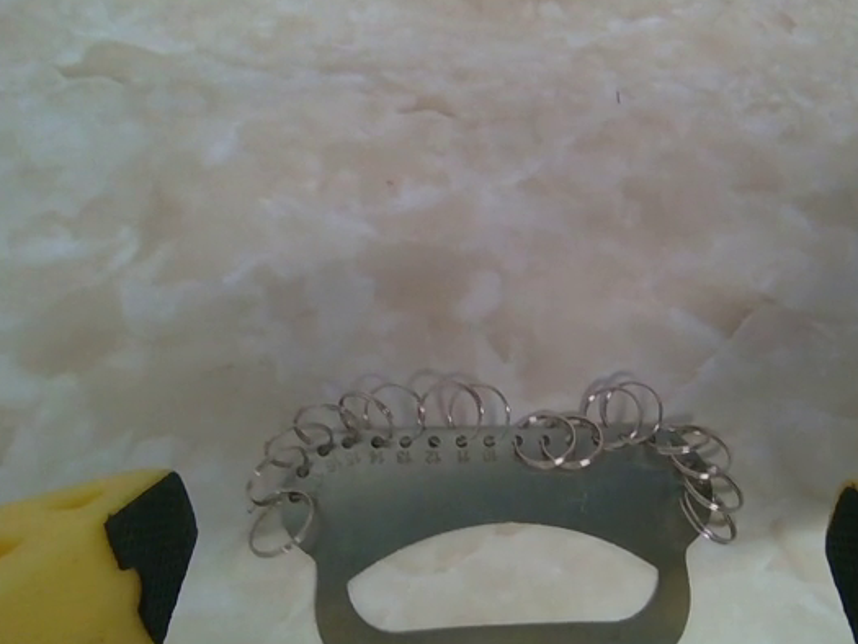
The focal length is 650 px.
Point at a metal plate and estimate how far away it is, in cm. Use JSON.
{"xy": [386, 499], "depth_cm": 22.2}
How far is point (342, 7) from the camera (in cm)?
34.4
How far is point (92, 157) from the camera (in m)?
0.279
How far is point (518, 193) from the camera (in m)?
0.295
